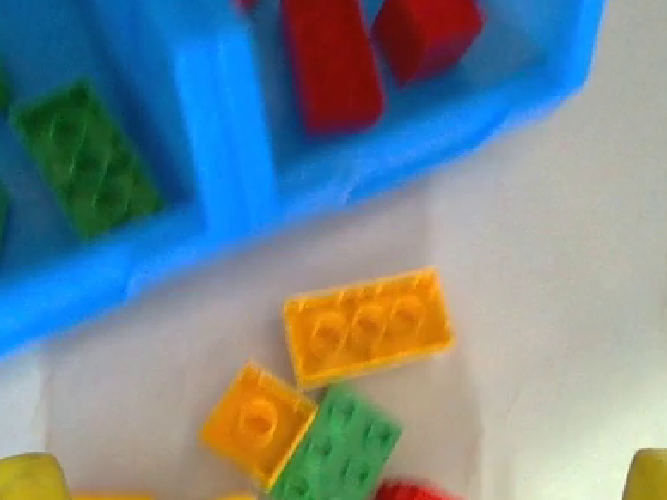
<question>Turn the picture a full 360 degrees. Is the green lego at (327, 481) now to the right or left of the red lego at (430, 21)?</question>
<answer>left</answer>
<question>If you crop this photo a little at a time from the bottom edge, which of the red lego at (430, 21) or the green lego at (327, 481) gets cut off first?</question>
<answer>the green lego</answer>
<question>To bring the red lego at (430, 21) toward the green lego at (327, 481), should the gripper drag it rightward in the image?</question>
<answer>no</answer>
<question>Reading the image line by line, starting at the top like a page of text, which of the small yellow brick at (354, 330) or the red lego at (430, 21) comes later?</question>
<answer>the small yellow brick</answer>
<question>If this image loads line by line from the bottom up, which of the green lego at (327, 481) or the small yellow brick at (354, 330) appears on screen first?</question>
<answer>the green lego</answer>
